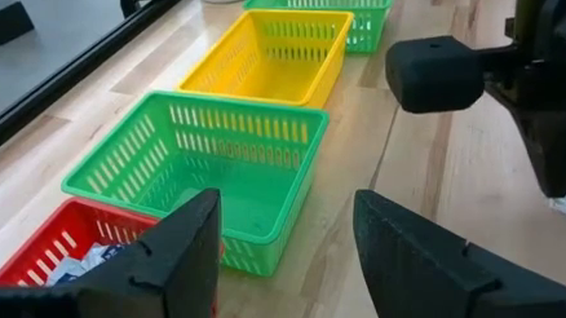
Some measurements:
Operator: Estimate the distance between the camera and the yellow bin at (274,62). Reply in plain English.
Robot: The yellow bin lies at roughly 44.6cm from the camera.
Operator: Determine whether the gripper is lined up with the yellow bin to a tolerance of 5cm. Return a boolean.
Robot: true
